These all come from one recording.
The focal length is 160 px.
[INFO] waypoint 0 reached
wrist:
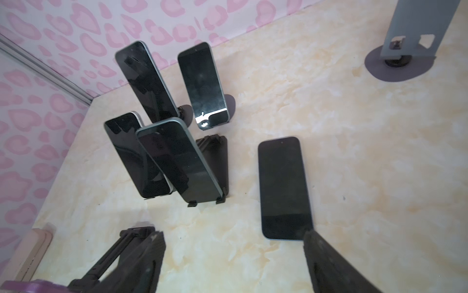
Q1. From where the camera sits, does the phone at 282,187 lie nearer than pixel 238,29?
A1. Yes.

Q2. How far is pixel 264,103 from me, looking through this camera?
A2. Approximately 34.3 centimetres.

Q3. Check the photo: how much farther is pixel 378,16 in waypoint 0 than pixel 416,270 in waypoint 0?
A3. Looks like 15.3 centimetres.

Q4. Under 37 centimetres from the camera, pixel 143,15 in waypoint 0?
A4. No.

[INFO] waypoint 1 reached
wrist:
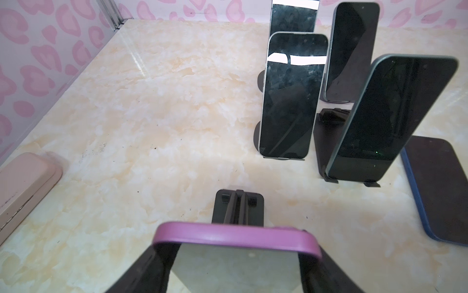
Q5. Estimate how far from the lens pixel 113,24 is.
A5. Its depth is about 55.4 centimetres.

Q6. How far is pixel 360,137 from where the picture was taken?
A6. I'd say 19.2 centimetres.

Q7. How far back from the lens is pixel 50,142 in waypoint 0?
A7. I'd estimate 60.3 centimetres.

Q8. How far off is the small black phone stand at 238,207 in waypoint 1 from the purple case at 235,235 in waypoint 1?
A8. Just about 13.7 centimetres.

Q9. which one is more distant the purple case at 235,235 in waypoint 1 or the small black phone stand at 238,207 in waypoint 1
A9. The small black phone stand.

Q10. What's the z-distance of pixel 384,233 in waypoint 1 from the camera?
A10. Estimated at 21.3 centimetres.

